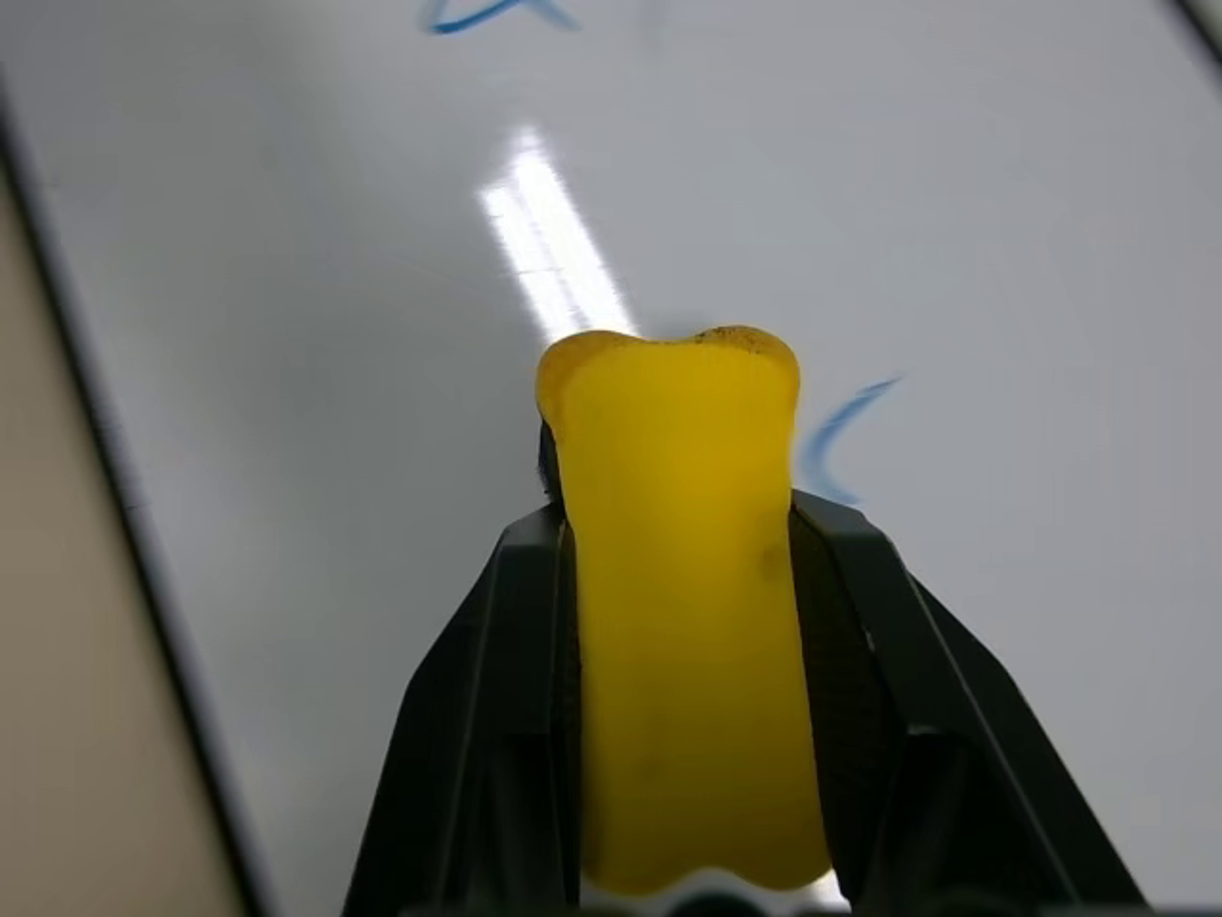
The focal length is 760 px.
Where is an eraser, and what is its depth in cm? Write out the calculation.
Pixel: (690, 631)
Edges: (665, 343), (700, 869)
Span in pixels = √((700 - 665)² + (869 - 343)²) = 527 px
Real span ≈ 5.7 cm
Depth = focal length × real span / span in pixels = 760 × 5.7 / 527 = 8.2 cm
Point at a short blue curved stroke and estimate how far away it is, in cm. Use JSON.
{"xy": [820, 449], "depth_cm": 11.8}
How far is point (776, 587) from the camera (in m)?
0.084
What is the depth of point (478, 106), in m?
0.125
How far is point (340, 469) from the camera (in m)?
0.112
